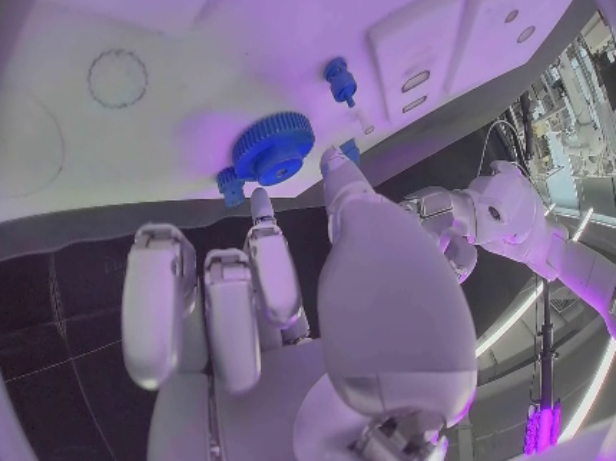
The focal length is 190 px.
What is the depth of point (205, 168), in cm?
12.0
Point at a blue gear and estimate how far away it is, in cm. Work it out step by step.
Location: (274, 149)
Endpoints: (235, 169), (311, 131)
Size in the image = √((311 − 235)² + (169 − 131)²) = 85 px
Physical size ≈ 5.4 cm
Distance from the camera = focal length × physical size ÷ size in the image = 190 × 5.4 ÷ 85 = 12.1 cm
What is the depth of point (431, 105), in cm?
17.3
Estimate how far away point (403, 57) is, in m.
0.09
